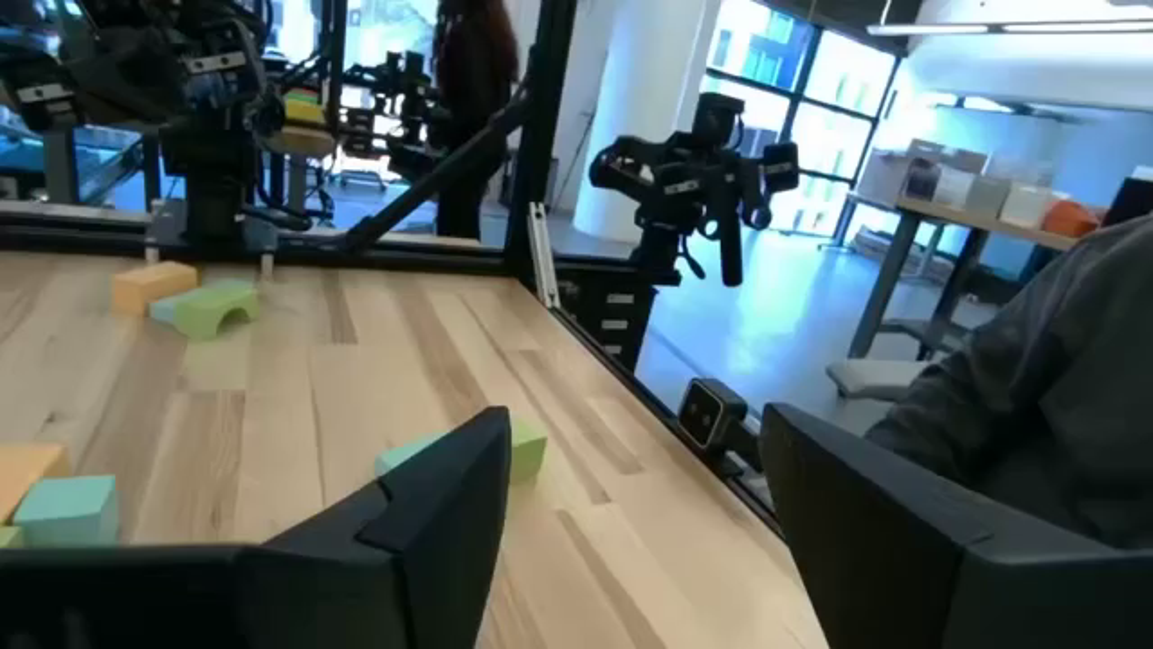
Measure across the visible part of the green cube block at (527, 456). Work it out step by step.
Actual span: about 3.7 cm
Opposite edges: (527, 480), (529, 426)
Span in the image = sqrt((529 - 527)^2 + (480 - 426)^2) = 54 px
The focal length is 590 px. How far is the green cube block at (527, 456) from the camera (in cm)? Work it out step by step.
Depth = focal length * actual span / span in the image = 590 * 3.7 / 54 = 40.4 cm
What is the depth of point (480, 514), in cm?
8.5
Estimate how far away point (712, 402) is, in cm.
45.2
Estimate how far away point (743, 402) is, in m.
0.446
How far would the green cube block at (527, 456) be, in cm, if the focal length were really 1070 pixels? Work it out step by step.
Depth = focal length * actual span / span in the image = 1070 * 3.7 / 54 = 73.3 cm
